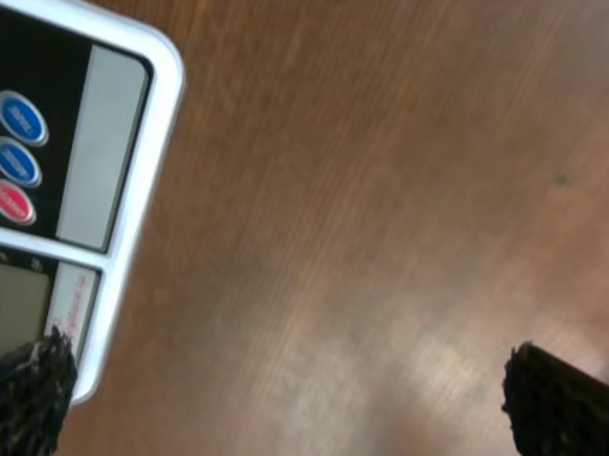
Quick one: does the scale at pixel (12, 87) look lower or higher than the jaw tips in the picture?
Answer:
higher
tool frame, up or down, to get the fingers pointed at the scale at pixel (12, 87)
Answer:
up
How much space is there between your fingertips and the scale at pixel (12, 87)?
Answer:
4.2in
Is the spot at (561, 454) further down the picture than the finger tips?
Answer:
yes
